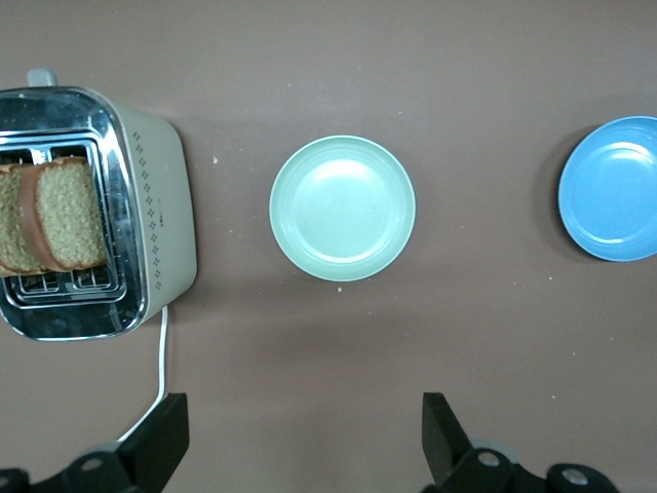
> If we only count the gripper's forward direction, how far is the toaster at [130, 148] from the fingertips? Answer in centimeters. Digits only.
24.1
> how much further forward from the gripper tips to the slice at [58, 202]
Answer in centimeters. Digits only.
20.4
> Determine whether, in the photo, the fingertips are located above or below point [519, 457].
Above
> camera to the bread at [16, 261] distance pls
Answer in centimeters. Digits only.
37.4
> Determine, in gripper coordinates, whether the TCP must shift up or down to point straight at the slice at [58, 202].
up
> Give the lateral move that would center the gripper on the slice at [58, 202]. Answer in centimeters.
24.0 left
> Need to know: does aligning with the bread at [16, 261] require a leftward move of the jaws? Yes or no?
Yes
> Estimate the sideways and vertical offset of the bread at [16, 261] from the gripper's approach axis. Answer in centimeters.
28.9 left and 3.4 up
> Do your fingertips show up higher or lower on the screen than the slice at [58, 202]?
Lower
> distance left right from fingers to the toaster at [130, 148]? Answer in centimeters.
18.9 left
